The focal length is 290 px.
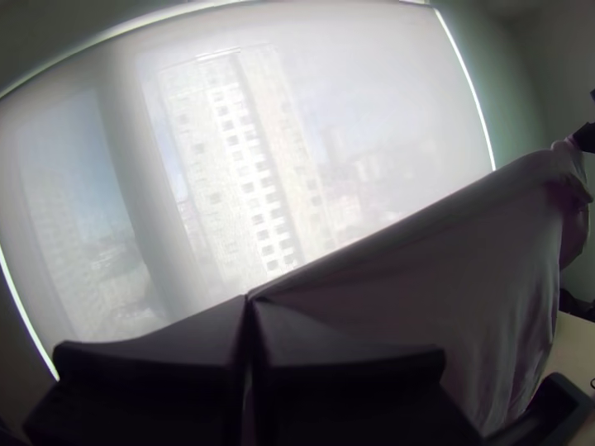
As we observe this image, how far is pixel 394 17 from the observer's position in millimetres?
762

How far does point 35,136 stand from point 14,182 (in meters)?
0.169

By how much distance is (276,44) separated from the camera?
0.698m

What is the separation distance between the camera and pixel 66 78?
0.552 m

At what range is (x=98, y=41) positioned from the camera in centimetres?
56.1

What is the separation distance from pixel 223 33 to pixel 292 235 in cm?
61.4

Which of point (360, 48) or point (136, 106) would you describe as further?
point (360, 48)

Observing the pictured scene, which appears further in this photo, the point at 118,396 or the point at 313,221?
the point at 313,221

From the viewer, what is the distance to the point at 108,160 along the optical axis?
0.631 m

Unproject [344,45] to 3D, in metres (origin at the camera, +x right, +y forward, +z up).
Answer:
(0.164, 0.740, 0.536)

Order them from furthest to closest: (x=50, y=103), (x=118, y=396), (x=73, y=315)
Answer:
(x=73, y=315) → (x=50, y=103) → (x=118, y=396)

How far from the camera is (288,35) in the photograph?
2.302 ft

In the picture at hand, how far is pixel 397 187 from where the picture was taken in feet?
2.764

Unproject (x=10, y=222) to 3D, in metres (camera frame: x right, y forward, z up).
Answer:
(-0.894, 0.555, 0.008)

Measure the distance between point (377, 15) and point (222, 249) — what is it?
0.910 meters

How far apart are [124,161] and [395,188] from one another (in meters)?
0.785

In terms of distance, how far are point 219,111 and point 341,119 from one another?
33.8 cm

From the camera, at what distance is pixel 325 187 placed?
78.5 centimetres

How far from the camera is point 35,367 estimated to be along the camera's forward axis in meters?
0.583

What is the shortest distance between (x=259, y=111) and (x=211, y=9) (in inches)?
14.48

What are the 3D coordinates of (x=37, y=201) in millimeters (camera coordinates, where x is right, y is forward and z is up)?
(-757, 580, 72)

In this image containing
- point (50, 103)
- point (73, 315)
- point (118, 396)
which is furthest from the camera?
point (73, 315)

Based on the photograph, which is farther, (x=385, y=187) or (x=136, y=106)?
(x=385, y=187)
